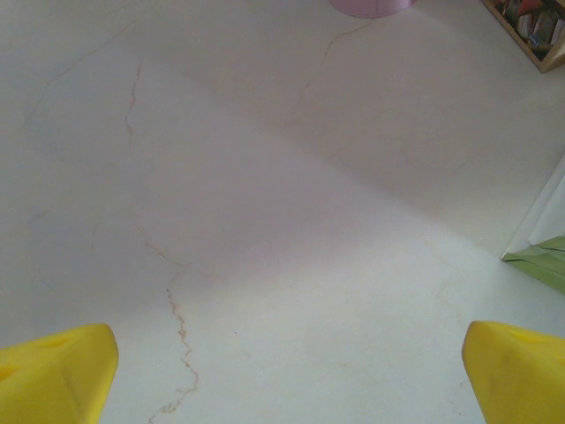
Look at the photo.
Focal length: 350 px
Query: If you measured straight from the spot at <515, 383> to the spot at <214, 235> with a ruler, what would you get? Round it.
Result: 25 centimeters
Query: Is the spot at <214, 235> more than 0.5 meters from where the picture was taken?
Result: No
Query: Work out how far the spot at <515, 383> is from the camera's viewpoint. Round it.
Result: 7 centimeters
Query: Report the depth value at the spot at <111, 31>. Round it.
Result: 41 centimeters
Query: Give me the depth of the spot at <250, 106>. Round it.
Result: 33 centimeters
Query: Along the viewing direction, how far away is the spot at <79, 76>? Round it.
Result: 40 centimeters
